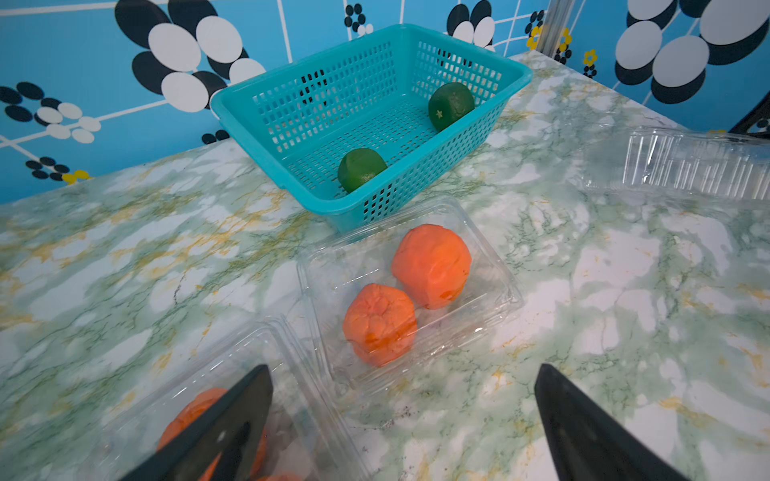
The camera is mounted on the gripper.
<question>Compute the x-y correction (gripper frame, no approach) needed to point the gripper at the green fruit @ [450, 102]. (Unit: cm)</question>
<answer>7.9 centimetres right and 5.9 centimetres up to line up with the green fruit @ [450, 102].</answer>
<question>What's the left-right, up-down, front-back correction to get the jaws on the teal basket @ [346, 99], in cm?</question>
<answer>The teal basket @ [346, 99] is 8.7 centimetres left, 6.1 centimetres up and 43.4 centimetres forward.</answer>
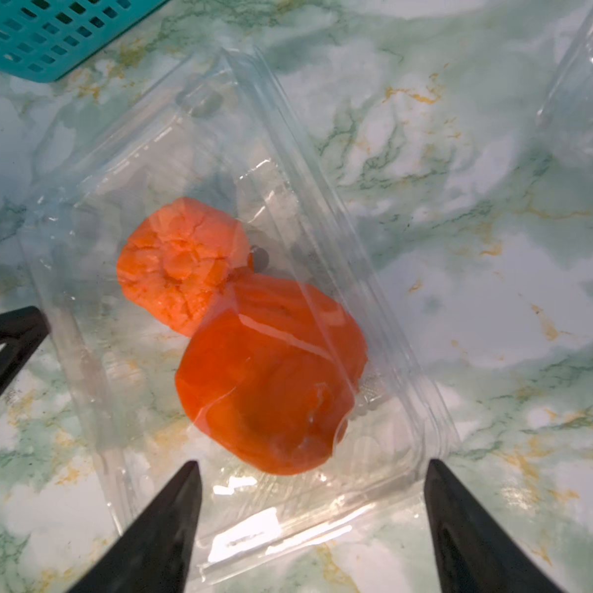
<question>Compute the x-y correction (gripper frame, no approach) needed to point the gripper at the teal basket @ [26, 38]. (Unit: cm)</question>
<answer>16.9 centimetres left and 12.5 centimetres up to line up with the teal basket @ [26, 38].</answer>
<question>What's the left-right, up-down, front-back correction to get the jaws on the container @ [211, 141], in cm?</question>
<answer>The container @ [211, 141] is 5.8 centimetres left, 7.3 centimetres up and 15.8 centimetres forward.</answer>
